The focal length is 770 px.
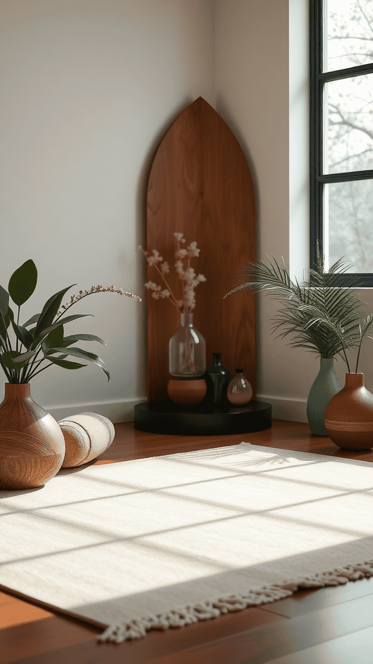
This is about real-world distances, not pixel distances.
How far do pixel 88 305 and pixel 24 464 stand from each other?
1757mm

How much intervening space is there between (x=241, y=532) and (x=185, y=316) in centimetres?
232

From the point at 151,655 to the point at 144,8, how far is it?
4004 mm

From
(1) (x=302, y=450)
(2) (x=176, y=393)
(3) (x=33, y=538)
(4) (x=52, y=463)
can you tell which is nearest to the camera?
(3) (x=33, y=538)

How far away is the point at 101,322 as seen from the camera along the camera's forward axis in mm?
4434

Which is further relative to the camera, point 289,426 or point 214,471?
point 289,426

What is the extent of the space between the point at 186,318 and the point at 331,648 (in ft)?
10.1

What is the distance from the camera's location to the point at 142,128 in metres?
4.57

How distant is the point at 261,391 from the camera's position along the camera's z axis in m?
4.81

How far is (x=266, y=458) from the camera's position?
134 inches

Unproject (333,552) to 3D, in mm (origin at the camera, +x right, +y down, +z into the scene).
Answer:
(388, 583, 2047)

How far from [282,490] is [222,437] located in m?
1.24

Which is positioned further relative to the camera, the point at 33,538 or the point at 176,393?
the point at 176,393

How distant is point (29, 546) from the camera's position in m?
2.12

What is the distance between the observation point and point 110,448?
12.1 ft

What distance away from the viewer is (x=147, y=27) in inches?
181

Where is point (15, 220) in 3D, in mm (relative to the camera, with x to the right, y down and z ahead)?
(-900, -589, 4082)

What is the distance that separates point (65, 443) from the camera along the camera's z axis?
10.4 ft

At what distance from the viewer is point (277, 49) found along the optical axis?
4617 millimetres

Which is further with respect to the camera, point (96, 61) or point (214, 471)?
point (96, 61)

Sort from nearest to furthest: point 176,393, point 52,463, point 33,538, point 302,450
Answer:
point 33,538 → point 52,463 → point 302,450 → point 176,393

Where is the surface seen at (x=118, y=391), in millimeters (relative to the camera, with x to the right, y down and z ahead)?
(-400, 351, 4531)

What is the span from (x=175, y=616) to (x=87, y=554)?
1.63ft
